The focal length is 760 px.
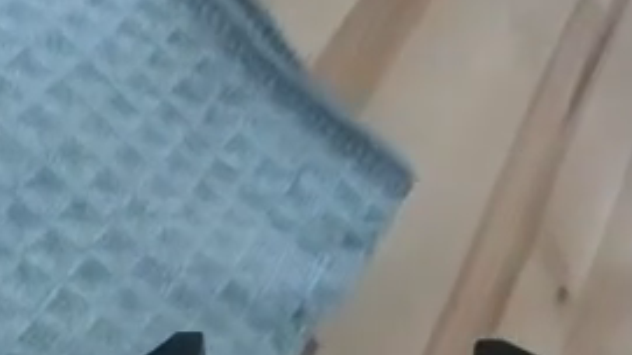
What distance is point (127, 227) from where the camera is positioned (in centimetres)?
15.2

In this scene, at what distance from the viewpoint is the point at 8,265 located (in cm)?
13.5

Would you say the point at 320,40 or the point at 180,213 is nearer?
the point at 180,213

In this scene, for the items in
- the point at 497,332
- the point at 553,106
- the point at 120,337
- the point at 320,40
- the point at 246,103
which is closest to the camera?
the point at 120,337

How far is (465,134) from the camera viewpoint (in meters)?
0.235

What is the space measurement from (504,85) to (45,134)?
157 millimetres

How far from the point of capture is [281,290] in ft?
0.566

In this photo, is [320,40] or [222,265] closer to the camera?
[222,265]

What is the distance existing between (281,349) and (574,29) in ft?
0.583

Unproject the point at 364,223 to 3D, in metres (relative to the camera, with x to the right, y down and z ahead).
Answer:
(0.012, 0.012, 0.190)

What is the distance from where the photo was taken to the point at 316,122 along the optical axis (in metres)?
0.185

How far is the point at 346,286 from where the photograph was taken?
0.185 metres

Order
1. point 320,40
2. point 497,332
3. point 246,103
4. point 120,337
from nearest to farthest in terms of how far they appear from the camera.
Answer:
point 120,337, point 246,103, point 320,40, point 497,332

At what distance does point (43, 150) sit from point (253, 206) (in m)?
0.049

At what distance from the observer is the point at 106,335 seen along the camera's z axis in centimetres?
14.5

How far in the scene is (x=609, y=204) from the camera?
284 mm

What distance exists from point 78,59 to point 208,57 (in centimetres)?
3.1

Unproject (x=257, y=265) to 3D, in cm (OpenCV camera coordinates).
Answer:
(-1.3, 2.0, 16.9)

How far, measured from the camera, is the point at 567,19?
11.06 inches

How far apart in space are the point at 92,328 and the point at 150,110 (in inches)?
1.84

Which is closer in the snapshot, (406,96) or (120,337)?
(120,337)

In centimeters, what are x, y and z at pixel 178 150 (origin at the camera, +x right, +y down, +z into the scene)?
(-3.0, -0.6, 16.2)

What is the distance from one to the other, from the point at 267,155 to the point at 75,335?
61 mm
